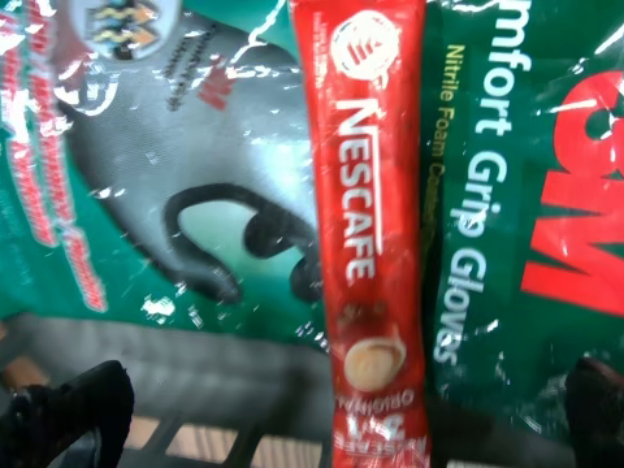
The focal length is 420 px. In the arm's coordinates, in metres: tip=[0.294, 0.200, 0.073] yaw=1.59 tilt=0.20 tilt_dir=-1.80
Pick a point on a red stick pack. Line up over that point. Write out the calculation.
Red stick pack: pixel (359, 34)
Where the gripper would land: (373, 299)
Error right in the image ≈ -0.004 m
Error up in the image ≈ 0.073 m
Image right, in the arm's axes = (cos(yaw), sin(yaw)) = (cos(1.59), sin(1.59)) = (-0.019, 1.000)
Image up, in the arm's axes = (-sin(yaw), cos(yaw)) = (-1.000, -0.019)
Move = error right × image right + error up × image up = -0.004 × (-0.019, 1.000) + 0.073 × (-1.000, -0.019) = (-0.073, -0.005) m
New position = tip + move = (0.294, 0.200) + (-0.073, -0.005) = (0.221, 0.195) m
Length of the move = √((-0.073)² + (-0.005)²) = 0.073 m
Already lined up (within 0.02 m)? 0.073 ≥ 0.02, so no
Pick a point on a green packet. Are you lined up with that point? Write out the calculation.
Green packet: pixel (593, 98)
Where the gripper would land: (373, 299)
Error right in the image ≈ 0.051 m
Error up in the image ≈ 0.059 m
Image right, in the arm's axes = (cos(yaw), sin(yaw)) = (cos(1.59), sin(1.59)) = (-0.019, 1.000)
Image up, in the arm's axes = (-sin(yaw), cos(yaw)) = (-1.000, -0.019)
Move = error right × image right + error up × image up = 0.051 × (-0.019, 1.000) + 0.059 × (-1.000, -0.019) = (-0.060, 0.050) m
New position = tip + move = (0.294, 0.200) + (-0.060, 0.050) = (0.234, 0.250) m
Length of the move = √((-0.060)² + 0.050²) = 0.078 m
Lined up (within 0.02 m)? 0.078 ≥ 0.02, so no
